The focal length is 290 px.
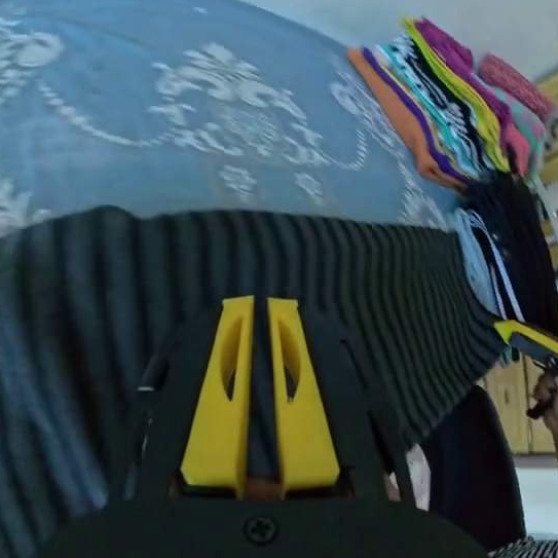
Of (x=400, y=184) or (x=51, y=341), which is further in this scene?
(x=400, y=184)

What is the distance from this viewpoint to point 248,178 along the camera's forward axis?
16.15 inches

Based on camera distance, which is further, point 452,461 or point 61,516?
point 452,461

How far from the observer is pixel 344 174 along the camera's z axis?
545 millimetres

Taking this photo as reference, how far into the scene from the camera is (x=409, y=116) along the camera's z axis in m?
0.73

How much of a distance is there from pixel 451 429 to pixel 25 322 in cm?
74.9

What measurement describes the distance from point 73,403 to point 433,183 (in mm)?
963

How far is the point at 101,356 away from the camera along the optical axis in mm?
214

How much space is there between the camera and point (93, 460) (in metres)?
0.18

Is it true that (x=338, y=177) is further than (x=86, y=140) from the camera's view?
Yes

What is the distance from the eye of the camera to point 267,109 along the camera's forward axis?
491mm

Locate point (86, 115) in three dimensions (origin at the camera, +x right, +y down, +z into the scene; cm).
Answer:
(-25.0, -22.8, 30.3)

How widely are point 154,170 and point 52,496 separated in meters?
0.37

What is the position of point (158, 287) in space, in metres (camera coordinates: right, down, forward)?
(-0.110, 0.006, 0.251)

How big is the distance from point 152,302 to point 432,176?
2.728ft

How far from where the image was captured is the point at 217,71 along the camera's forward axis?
457 mm

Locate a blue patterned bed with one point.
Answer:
[73,86]

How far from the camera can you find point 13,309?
171 millimetres
